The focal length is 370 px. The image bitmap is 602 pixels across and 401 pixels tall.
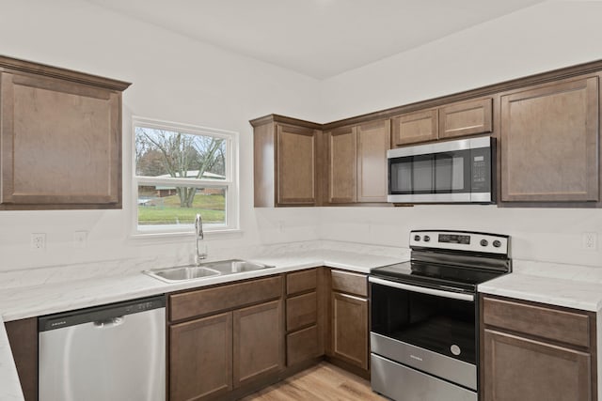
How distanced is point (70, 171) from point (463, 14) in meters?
2.86

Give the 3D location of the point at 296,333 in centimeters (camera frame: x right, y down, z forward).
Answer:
(-3, 108, 302)

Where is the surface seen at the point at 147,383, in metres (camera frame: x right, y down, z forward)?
(-0.90, 1.08, 2.19)

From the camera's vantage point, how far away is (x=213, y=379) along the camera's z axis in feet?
8.15

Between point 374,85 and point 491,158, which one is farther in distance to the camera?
point 374,85

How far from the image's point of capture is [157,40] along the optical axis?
2875mm

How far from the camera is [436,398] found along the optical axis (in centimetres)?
241

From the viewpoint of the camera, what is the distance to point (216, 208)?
3316mm

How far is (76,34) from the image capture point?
250 centimetres

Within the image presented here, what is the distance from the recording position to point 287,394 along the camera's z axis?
109 inches

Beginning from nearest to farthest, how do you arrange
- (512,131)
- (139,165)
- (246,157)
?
(512,131) < (139,165) < (246,157)

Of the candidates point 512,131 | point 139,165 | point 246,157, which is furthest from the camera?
point 246,157

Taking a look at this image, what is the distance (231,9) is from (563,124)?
2266mm

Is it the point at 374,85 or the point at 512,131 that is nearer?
the point at 512,131

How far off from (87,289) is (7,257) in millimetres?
546

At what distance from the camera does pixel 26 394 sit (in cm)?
181

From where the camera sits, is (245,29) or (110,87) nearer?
(110,87)

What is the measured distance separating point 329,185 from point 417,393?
74.0 inches

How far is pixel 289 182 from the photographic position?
3393mm

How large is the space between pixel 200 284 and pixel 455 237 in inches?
76.8

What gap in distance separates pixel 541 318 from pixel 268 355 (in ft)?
5.97

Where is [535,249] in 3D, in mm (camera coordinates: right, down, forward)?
(1631, 340, 2586)

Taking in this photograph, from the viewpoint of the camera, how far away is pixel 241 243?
3.39 metres
